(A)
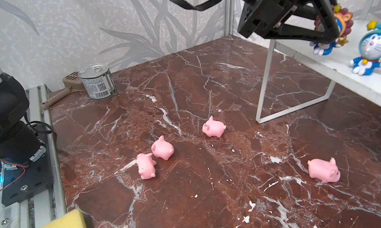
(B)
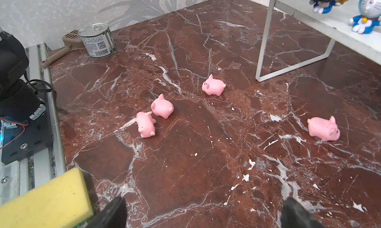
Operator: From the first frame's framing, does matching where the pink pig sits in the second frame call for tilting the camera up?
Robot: No
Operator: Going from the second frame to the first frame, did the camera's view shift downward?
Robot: No
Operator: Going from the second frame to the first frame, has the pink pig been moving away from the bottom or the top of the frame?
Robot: The top
